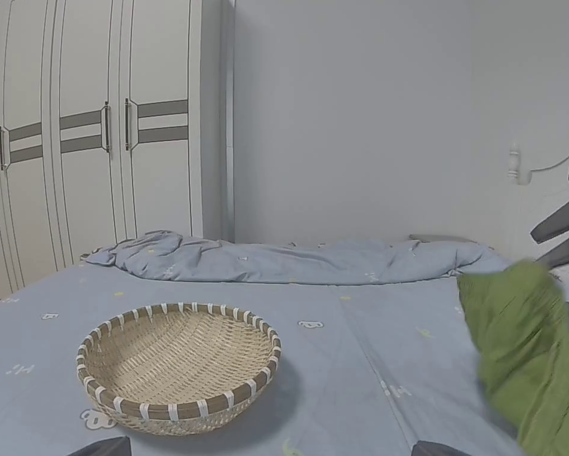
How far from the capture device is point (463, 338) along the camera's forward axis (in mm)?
548

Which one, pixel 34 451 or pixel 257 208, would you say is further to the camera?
pixel 257 208

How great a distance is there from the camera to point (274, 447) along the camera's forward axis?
0.28 m

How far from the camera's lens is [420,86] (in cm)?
183.6

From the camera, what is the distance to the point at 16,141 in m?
1.32

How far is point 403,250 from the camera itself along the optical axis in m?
1.06

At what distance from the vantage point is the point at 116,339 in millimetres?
416

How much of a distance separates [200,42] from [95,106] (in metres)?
0.57

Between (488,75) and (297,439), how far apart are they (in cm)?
211.4

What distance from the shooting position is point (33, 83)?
128.5cm

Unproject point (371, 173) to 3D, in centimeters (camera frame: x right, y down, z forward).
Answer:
(53.4, -34.9, 191.1)

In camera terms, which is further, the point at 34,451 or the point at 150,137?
the point at 150,137

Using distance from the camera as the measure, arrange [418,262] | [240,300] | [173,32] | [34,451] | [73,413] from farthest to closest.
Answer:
[173,32] → [418,262] → [240,300] → [73,413] → [34,451]

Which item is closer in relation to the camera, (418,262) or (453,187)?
(418,262)

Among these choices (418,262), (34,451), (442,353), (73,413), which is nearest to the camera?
(34,451)

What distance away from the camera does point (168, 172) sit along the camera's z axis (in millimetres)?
1383

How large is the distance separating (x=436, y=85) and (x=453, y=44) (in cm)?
32.7

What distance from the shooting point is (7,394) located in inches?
12.23

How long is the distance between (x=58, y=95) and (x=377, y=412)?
182.9 cm

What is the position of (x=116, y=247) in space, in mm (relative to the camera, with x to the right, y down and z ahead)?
(-647, 57, 1097)

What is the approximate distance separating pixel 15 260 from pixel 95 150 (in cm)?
83.4

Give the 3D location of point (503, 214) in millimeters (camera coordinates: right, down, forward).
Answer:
(1139, -111, 1443)

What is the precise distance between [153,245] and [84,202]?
2.128ft
